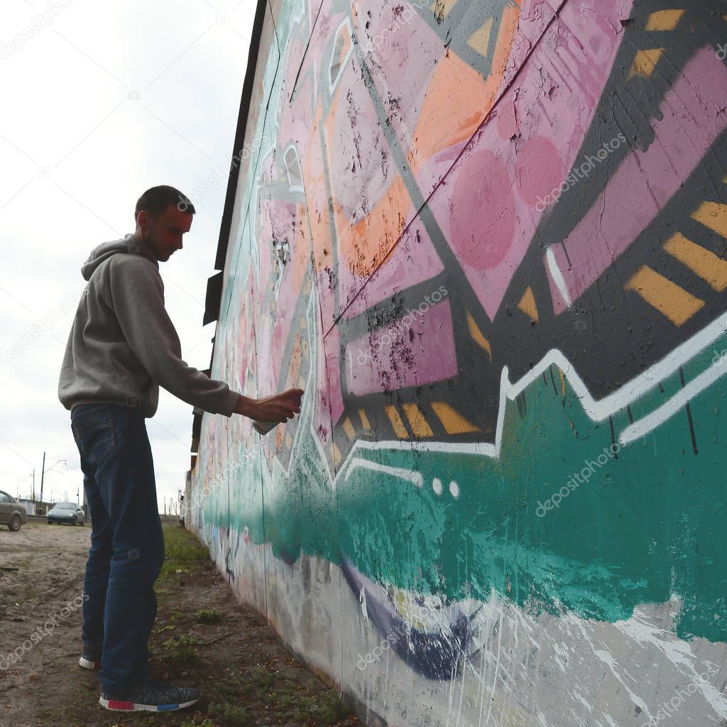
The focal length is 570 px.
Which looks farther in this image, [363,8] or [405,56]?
[363,8]

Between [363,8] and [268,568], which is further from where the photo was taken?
[268,568]

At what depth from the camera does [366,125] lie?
2.02 metres

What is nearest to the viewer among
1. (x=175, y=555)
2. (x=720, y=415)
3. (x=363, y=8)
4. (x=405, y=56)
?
(x=720, y=415)

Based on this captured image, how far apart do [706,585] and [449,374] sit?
0.79 meters

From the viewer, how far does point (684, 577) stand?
78 cm

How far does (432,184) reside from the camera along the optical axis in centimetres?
155

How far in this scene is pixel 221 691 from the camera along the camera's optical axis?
2.28m

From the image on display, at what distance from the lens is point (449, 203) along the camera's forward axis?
1.46 meters

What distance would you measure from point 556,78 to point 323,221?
5.05ft

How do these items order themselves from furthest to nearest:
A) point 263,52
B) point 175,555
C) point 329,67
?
point 175,555 > point 263,52 > point 329,67

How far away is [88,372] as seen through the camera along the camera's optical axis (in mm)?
2316

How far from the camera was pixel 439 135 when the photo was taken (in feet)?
4.98

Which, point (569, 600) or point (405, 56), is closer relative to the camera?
point (569, 600)

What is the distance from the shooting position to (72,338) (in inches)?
97.7

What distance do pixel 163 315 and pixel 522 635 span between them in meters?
1.80

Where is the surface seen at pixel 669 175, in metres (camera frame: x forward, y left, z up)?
(0.84, -0.45, 0.28)

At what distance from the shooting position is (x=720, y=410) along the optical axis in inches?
29.2

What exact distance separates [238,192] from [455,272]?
5242 millimetres

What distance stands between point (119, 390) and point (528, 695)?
5.95ft

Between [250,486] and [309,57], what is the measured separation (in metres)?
3.10

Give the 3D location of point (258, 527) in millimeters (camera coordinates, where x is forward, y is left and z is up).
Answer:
(4031, 743, -1154)

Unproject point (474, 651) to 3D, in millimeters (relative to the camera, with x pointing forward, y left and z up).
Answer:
(1307, -254, -658)
